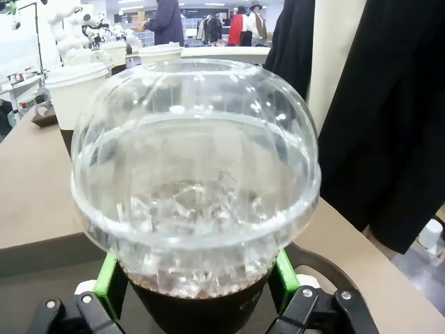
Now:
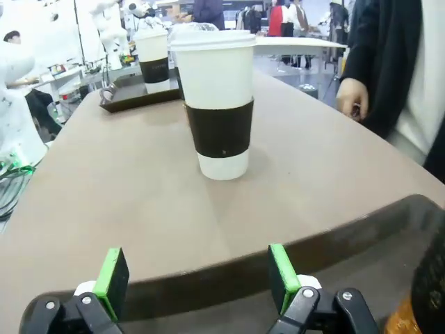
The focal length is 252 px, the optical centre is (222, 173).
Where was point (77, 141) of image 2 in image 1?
[9, 153]
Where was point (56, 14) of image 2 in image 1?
[18, 23]
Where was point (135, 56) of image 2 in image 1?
hidden
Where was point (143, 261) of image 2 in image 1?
[22, 242]
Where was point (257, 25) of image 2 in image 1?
[218, 33]
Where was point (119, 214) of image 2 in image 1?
[19, 211]
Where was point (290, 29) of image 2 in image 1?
[249, 37]
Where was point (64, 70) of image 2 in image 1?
[22, 79]
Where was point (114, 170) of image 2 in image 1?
[26, 177]
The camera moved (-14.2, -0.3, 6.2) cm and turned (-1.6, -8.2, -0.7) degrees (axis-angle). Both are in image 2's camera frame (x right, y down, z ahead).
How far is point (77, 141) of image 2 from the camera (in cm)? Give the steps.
Match in image 1: (9, 153)
Lens distortion: too large to triangulate
Depth by eye ≈ 44.1 cm
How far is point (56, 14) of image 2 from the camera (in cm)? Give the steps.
Match in image 1: (18, 23)
Lens distortion: too large to triangulate
Depth by eye ≈ 179.8 cm
